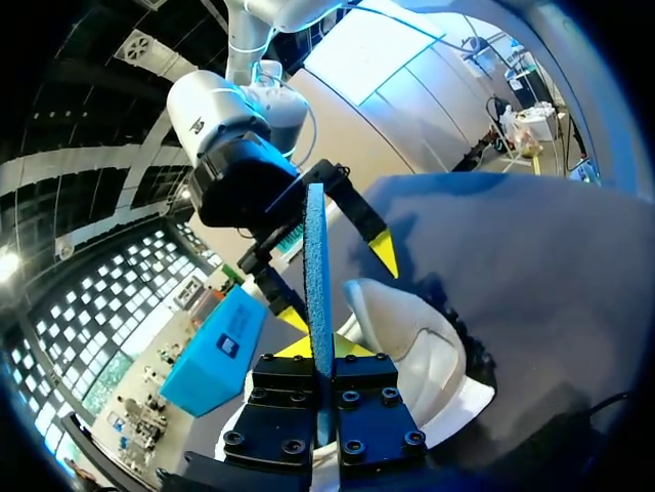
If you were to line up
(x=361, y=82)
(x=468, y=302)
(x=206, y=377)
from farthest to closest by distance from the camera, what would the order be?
(x=361, y=82)
(x=206, y=377)
(x=468, y=302)

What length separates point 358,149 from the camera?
6.121 ft

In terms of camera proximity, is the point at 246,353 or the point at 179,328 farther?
the point at 179,328

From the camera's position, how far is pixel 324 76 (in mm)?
1462

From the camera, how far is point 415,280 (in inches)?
10.26

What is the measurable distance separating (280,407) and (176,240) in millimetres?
8662

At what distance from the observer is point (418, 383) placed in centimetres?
10.2

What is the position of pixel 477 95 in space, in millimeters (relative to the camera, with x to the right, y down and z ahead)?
(1745, -1785, 1530)

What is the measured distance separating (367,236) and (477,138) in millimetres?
2635

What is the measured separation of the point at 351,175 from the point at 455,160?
118.2cm

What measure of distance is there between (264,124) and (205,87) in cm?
10.3

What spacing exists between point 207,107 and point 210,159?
0.387 feet

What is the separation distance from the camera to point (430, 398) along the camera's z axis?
99 mm

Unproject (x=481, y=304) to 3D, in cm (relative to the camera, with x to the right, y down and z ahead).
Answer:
(14.1, 4.9, 15.5)

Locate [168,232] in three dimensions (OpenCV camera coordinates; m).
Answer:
(-6.004, -0.721, 6.648)

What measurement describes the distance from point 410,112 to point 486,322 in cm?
223.6

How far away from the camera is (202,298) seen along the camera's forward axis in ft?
10.32

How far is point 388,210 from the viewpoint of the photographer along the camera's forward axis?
52.1 centimetres

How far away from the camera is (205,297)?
3.14m

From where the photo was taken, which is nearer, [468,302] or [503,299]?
[503,299]

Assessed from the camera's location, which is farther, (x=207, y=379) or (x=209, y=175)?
(x=207, y=379)

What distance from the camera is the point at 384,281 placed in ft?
1.04

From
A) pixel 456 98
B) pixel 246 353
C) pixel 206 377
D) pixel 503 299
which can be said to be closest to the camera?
pixel 503 299
